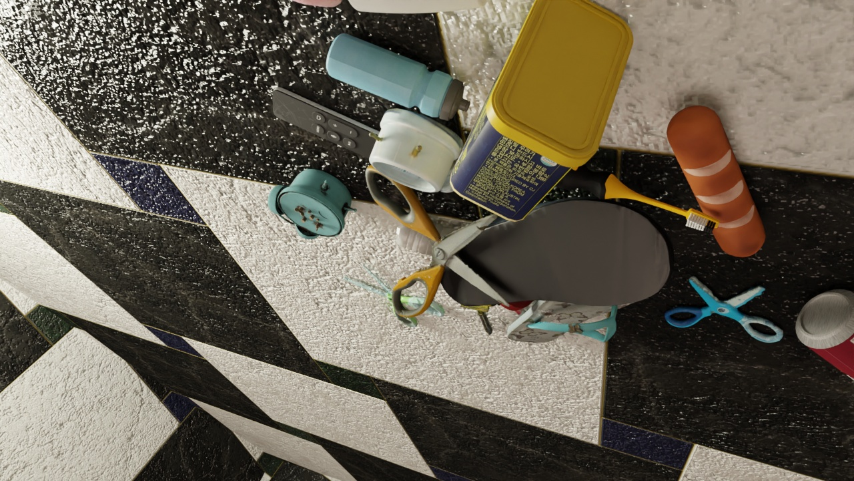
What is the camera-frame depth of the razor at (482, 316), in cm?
88.3
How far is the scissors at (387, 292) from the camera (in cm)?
95.2
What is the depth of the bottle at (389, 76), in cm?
54.1
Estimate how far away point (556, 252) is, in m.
0.599
